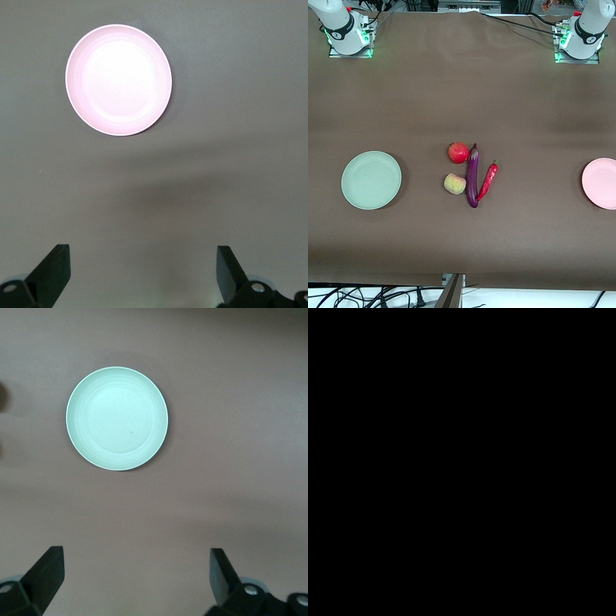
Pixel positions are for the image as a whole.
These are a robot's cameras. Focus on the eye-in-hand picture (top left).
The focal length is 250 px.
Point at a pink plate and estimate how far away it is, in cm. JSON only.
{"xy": [118, 79], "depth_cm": 46.8}
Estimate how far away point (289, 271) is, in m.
0.556
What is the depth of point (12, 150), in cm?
52.1
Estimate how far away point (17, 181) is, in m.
0.538
